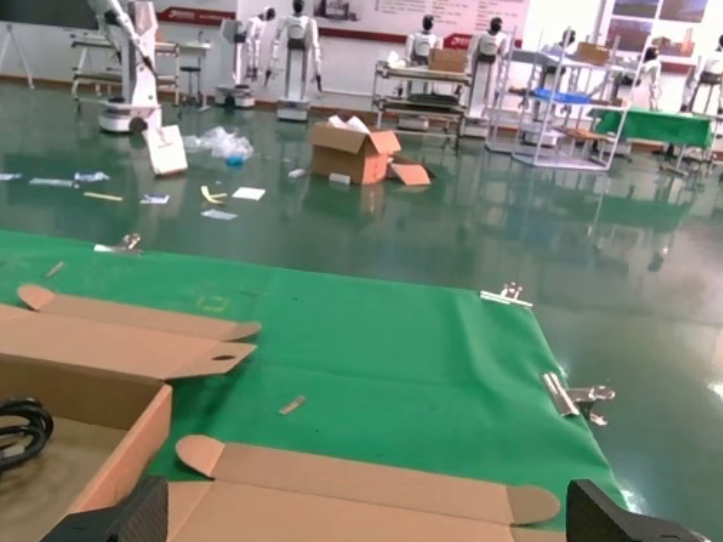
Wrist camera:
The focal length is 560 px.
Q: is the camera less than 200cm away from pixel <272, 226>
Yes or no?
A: no
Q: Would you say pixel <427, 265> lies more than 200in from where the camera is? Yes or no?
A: no
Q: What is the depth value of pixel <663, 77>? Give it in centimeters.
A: 678.8
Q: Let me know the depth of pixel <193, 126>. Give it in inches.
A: 230.2
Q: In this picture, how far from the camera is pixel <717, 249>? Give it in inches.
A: 161.8
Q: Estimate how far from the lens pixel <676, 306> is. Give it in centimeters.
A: 305.0
